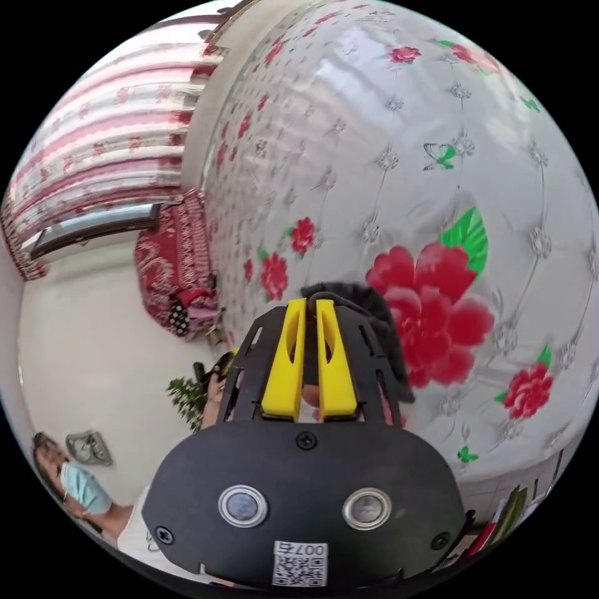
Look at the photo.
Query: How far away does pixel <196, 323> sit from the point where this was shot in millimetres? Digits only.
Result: 1234
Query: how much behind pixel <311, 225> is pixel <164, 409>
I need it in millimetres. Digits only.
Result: 781
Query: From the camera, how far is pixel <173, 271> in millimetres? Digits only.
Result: 1109
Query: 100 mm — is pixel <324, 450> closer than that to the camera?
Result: Yes.
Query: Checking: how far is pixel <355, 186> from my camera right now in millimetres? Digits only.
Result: 261
